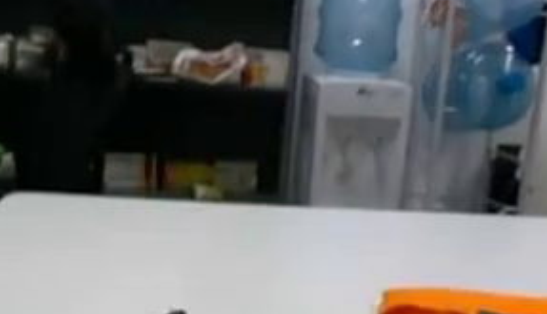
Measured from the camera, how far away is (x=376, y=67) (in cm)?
199.3

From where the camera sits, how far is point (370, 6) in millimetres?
1921

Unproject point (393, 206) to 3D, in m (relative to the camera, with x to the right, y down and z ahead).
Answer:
(0.388, 0.160, 2.004)

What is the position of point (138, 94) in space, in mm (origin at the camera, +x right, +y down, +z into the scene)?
(-456, -211, 2149)

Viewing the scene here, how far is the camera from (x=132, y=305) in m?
0.56

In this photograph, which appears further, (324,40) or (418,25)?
(418,25)

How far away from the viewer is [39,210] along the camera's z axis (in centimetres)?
80.0

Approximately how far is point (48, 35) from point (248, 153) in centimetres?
75.7

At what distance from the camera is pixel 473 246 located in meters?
0.78

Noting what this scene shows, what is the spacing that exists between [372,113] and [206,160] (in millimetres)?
636

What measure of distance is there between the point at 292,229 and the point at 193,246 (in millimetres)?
137

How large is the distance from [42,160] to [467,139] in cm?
152.7

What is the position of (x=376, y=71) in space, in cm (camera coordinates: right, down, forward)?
(33.1, -27.3, 200.0)

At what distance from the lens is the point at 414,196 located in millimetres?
2233

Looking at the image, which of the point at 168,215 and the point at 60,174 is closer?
the point at 168,215

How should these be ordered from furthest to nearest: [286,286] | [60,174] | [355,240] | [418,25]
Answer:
[418,25] → [60,174] → [355,240] → [286,286]

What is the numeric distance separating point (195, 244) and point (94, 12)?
0.91 m

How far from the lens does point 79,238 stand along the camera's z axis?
71.1cm

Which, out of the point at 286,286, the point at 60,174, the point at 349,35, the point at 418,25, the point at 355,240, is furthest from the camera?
the point at 418,25

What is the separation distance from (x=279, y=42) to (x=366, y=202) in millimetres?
637

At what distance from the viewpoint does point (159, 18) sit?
2.13 metres

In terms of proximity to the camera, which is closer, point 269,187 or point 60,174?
point 60,174

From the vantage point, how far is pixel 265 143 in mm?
2227
